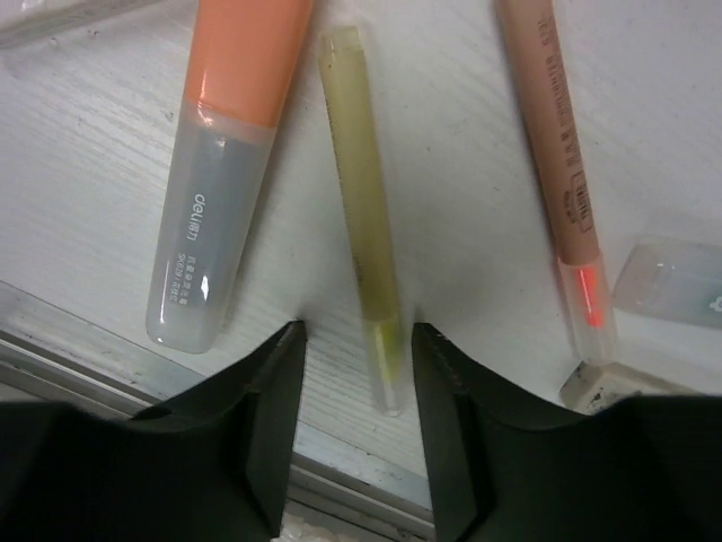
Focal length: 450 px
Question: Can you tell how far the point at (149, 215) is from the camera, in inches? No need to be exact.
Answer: That's 5 in.

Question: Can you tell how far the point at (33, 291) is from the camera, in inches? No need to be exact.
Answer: That's 6 in.

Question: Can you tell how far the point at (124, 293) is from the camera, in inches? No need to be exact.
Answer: That's 6 in.

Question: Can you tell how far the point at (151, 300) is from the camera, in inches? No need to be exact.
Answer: That's 5 in.

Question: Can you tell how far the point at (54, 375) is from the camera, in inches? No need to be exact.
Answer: That's 7 in.

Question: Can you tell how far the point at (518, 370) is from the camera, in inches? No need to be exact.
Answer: That's 6 in.

